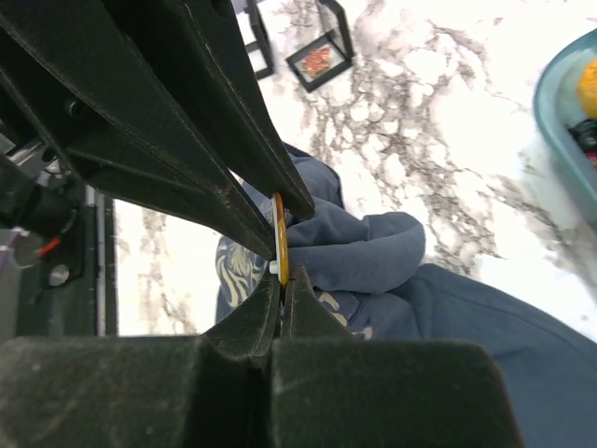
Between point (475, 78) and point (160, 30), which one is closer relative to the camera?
point (160, 30)

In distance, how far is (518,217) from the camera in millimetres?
337

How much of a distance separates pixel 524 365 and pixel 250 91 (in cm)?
29.8

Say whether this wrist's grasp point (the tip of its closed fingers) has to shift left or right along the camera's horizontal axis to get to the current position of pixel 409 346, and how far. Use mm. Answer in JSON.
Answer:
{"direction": "right", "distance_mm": 16}

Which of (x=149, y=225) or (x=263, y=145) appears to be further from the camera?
(x=149, y=225)

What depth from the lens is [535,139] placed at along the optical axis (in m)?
0.36

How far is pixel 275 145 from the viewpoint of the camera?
12.6 cm

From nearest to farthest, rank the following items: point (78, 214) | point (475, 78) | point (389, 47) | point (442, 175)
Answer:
1. point (442, 175)
2. point (475, 78)
3. point (389, 47)
4. point (78, 214)

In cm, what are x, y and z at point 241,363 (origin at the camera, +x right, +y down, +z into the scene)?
(-0.7, 1.6, 4.2)

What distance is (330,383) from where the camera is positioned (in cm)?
3.2

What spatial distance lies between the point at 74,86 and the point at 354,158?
0.36 meters

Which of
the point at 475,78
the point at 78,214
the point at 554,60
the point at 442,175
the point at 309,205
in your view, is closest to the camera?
the point at 309,205

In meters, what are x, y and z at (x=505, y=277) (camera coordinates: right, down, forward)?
(0.181, 0.046, 0.321)

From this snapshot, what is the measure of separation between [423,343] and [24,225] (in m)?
0.57

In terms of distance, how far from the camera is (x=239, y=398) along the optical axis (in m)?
0.05

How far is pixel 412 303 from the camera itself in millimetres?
324

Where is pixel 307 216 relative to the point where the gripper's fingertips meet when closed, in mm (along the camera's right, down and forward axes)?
(9, -24, -3)

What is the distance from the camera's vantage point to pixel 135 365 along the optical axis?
0.03 m

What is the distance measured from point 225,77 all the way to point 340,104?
0.37m

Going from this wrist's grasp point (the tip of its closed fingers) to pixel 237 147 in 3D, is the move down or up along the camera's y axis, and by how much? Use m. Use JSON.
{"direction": "up", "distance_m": 0.048}

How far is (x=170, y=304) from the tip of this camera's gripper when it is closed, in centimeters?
32.0

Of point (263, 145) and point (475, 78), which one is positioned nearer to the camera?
point (263, 145)

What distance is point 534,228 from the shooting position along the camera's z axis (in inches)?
12.93

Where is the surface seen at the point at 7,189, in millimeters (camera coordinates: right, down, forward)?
(-342, -43, 423)

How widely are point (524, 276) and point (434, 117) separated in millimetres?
193

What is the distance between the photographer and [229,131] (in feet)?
0.41

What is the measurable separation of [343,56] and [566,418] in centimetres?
43.9
